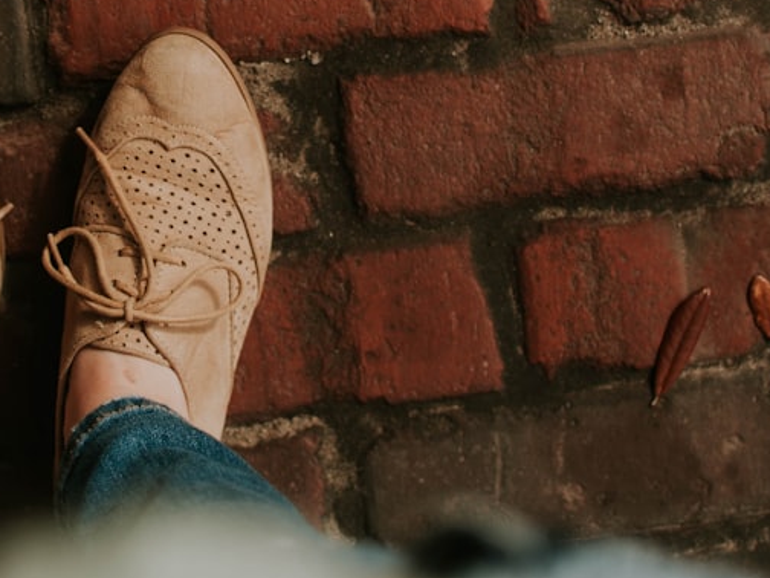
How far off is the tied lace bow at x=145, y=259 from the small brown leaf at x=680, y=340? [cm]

25.9 cm

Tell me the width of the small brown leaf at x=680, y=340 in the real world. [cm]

1.6 cm

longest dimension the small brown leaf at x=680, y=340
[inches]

2.4 in

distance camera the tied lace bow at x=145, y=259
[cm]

79.8 cm

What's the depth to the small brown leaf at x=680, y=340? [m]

0.787 m

